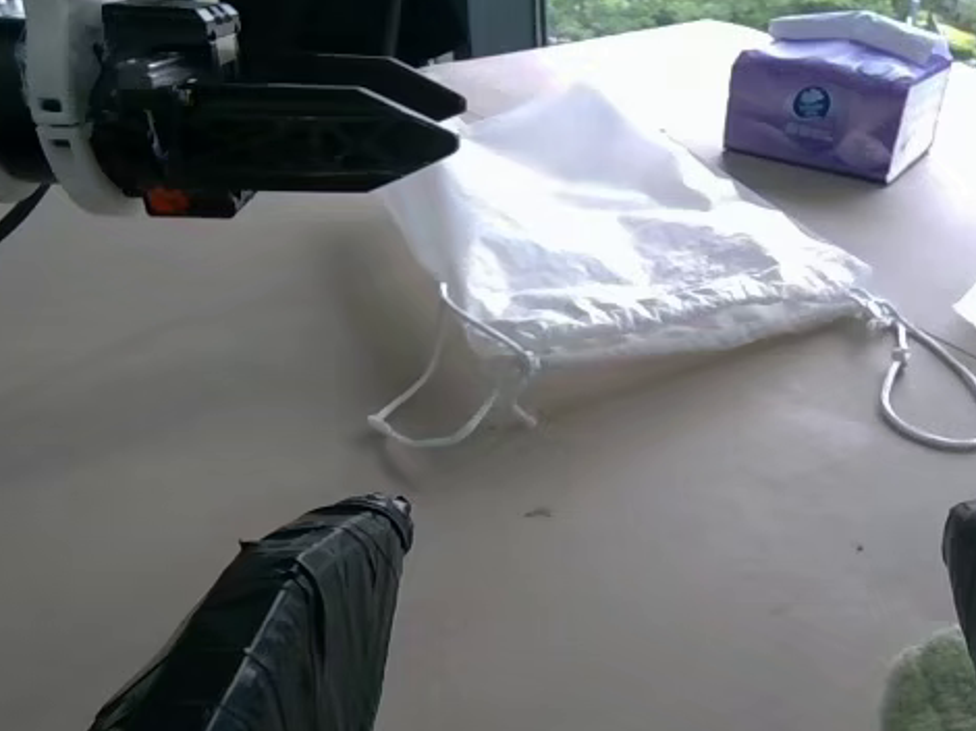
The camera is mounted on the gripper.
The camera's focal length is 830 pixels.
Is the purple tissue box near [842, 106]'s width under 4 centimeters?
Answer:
no
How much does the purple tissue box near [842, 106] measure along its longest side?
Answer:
12.9 centimeters
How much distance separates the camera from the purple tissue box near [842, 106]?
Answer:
47.9 centimeters
